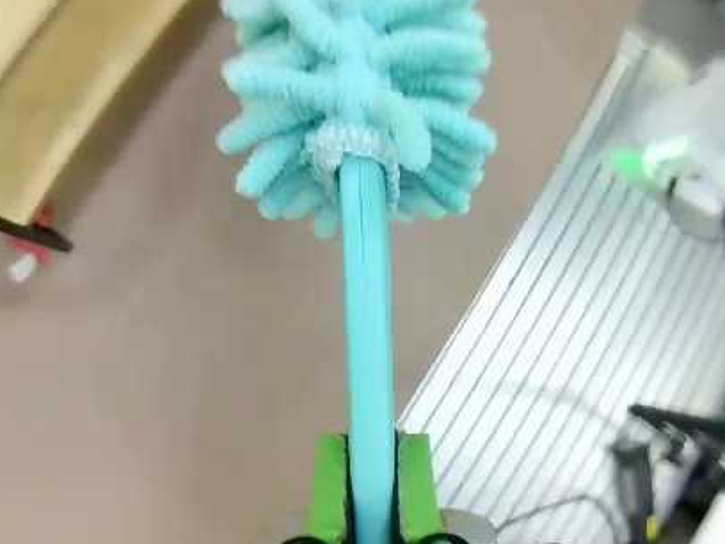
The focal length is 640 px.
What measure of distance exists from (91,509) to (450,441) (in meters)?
0.467

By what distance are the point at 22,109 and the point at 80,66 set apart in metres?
0.062

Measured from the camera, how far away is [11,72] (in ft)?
1.055

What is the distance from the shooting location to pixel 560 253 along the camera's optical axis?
884 mm

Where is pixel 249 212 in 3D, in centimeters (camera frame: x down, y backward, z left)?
(-6.3, -67.3, 11.9)

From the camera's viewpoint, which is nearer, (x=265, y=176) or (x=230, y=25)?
(x=265, y=176)

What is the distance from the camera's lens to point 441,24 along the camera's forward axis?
0.442 feet

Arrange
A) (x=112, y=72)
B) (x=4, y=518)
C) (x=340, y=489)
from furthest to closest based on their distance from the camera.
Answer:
(x=4, y=518) → (x=112, y=72) → (x=340, y=489)

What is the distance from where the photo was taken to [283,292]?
67.4cm

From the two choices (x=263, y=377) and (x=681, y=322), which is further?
(x=681, y=322)

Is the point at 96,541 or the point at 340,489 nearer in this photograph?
the point at 340,489

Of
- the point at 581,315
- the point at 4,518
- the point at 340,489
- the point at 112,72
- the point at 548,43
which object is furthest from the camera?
the point at 581,315

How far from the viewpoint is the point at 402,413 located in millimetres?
685

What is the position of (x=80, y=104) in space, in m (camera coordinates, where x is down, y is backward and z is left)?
(-0.141, -0.492, 0.234)

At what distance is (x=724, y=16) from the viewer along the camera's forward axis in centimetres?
187.6

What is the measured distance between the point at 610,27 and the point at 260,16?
772 mm

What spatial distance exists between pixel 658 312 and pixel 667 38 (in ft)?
4.367

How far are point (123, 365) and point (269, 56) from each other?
579 millimetres

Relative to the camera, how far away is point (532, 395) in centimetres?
86.5

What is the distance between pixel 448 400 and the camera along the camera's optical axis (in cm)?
84.5

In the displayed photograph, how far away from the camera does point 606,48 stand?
0.762 metres

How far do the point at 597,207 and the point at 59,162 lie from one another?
0.721m

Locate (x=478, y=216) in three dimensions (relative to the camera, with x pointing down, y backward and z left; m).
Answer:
(-0.063, -0.717, -0.131)
